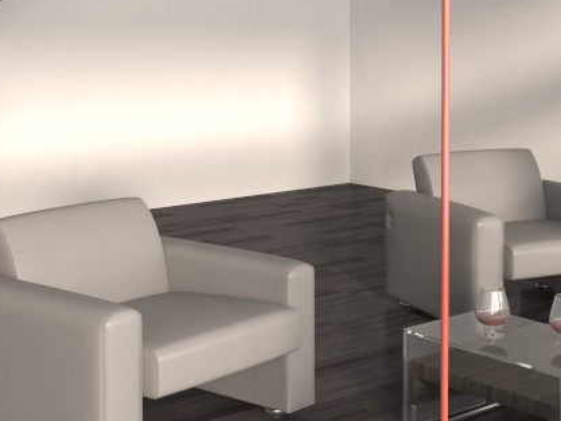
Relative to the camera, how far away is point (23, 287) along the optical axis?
12.8ft

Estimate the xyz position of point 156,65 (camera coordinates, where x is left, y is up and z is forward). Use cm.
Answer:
(87, 102, 844)

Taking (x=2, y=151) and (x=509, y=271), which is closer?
(x=509, y=271)

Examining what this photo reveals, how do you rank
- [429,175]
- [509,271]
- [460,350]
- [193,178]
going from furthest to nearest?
[193,178] > [429,175] > [509,271] > [460,350]

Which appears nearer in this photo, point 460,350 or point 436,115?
point 460,350

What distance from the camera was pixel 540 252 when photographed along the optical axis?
201 inches

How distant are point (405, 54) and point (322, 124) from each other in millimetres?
912

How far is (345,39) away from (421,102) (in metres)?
0.95

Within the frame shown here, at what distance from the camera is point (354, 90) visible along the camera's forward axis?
9.53 m

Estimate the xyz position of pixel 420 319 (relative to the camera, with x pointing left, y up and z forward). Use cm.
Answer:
(-64, -49, 552)

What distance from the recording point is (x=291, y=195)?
908 centimetres

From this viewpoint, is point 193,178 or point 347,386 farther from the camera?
point 193,178

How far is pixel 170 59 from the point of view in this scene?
8499mm

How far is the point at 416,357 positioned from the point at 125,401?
101cm

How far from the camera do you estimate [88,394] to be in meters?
3.64

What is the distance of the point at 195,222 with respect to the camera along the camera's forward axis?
8020mm

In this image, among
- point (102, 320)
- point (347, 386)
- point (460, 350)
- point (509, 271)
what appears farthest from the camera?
point (509, 271)

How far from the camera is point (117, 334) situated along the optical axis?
3598mm

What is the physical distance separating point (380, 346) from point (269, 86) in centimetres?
427

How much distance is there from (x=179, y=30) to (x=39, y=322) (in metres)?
5.03

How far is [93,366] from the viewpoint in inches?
142

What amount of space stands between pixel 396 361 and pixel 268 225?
3080 mm

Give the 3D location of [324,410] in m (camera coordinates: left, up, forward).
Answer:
(-0.16, -0.70, 4.34)
